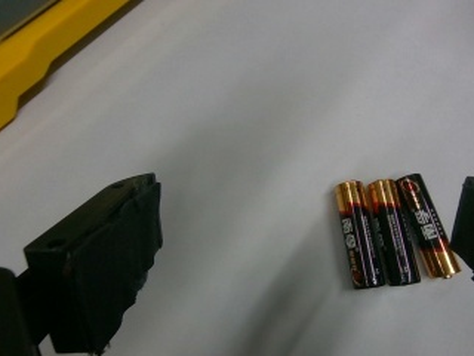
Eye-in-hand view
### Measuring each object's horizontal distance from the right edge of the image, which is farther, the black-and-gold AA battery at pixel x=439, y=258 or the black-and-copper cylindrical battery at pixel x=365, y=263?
The black-and-copper cylindrical battery

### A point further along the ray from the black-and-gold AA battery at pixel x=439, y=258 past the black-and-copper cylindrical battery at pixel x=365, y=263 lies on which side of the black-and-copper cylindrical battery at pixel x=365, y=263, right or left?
Left

